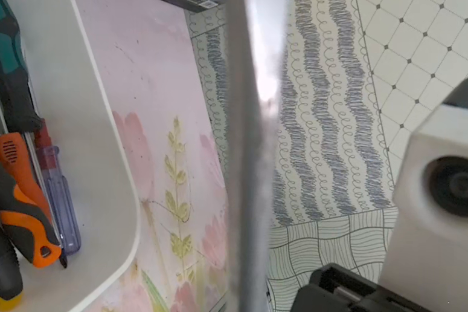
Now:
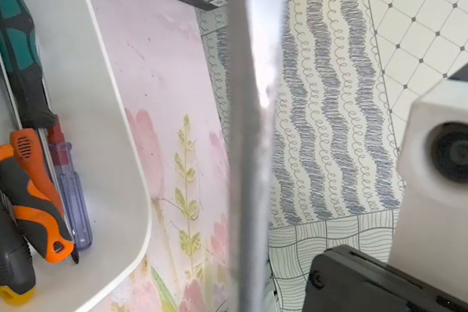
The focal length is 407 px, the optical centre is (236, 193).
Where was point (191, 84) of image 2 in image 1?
[180, 86]
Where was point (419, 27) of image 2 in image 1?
[407, 28]
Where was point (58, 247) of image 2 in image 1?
[46, 252]
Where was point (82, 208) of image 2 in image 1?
[70, 213]
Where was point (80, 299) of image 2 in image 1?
[68, 304]
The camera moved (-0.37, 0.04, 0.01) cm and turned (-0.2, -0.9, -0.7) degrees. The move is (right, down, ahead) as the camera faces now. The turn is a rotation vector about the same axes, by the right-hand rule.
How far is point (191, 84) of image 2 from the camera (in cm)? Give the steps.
In image 1: (180, 86)
Lens distortion: small, but non-square pixels can throw off triangulation
Estimated depth ≈ 59.9 cm
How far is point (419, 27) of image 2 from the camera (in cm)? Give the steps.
In image 1: (407, 28)
Lens distortion: small, but non-square pixels can throw off triangulation
Estimated depth ≈ 61.6 cm
